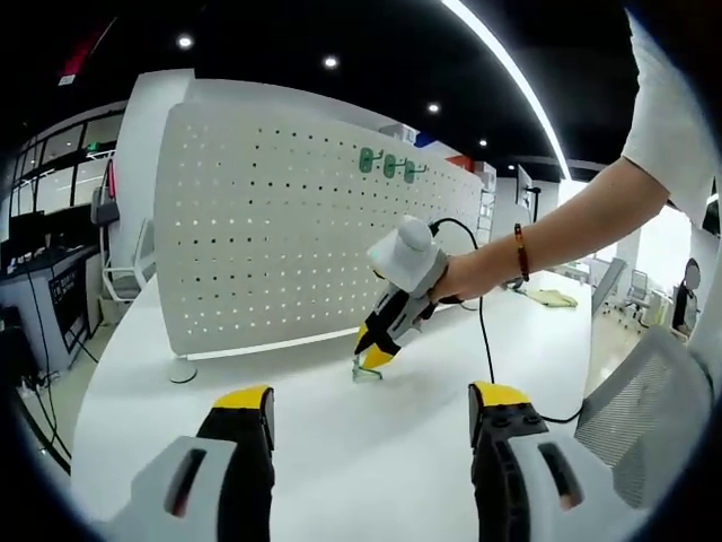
nearest to cam (the spot at (204,221)|the spot at (340,123)):
the spot at (204,221)
3D distance between the spot at (274,146) and the spot at (204,221):
140 mm
the spot at (270,223) range from camera:
309 mm
